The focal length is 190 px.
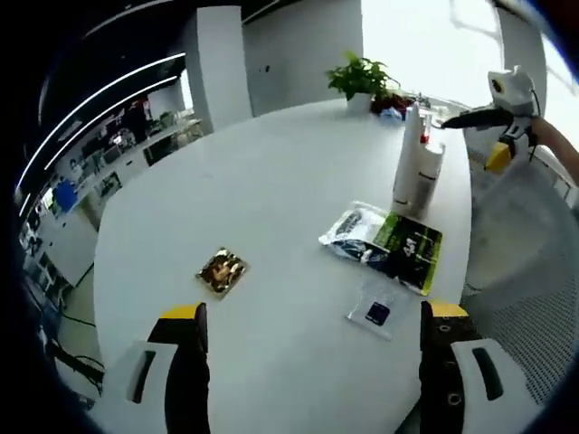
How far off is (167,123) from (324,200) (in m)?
3.784

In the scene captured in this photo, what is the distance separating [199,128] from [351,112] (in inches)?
99.94

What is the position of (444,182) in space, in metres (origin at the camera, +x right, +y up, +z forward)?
(0.318, 0.096, 0.360)

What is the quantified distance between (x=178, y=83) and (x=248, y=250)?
5918 mm

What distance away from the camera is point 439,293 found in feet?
0.602

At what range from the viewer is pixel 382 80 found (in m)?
0.767

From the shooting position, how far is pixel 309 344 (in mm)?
165

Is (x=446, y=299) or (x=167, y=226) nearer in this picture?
(x=446, y=299)

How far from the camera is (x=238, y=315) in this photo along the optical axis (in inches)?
7.57

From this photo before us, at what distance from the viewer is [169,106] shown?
3.335 meters

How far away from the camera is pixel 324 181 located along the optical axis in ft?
1.245

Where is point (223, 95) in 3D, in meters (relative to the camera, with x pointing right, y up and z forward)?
(-1.193, 1.772, 2.028)

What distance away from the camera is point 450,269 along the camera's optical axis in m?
0.203

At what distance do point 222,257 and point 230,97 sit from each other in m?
2.816

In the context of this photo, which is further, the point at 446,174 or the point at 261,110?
the point at 261,110

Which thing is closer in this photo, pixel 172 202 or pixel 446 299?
pixel 446 299

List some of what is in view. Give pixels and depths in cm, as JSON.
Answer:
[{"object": "potted plant", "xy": [362, 77], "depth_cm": 74.7}, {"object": "white oval table", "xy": [271, 173], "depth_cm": 42.8}]

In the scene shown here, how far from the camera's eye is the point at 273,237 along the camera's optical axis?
0.914 ft
